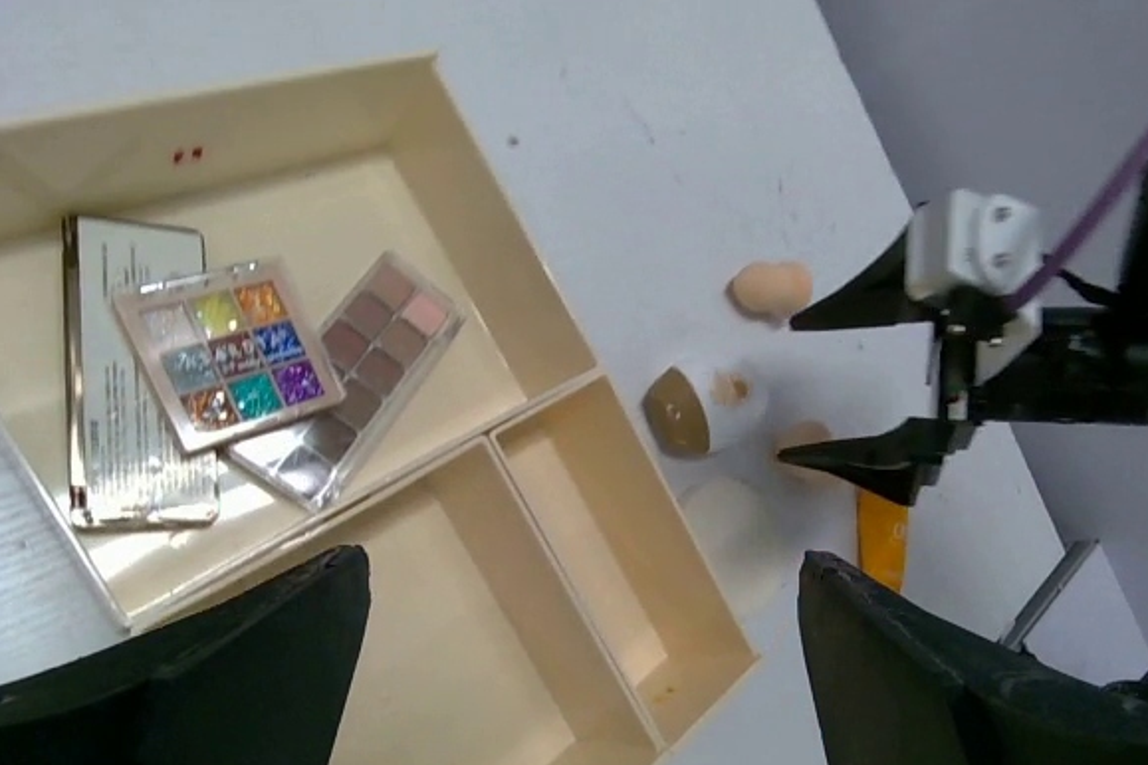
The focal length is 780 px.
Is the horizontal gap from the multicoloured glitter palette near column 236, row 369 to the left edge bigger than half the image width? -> no
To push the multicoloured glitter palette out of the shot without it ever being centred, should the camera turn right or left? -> right
